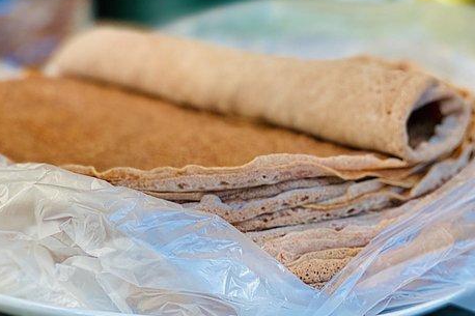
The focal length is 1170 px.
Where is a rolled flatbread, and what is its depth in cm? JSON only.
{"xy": [282, 89], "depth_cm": 65.7}
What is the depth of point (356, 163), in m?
0.603
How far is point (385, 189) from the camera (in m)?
0.614
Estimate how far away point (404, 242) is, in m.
0.592
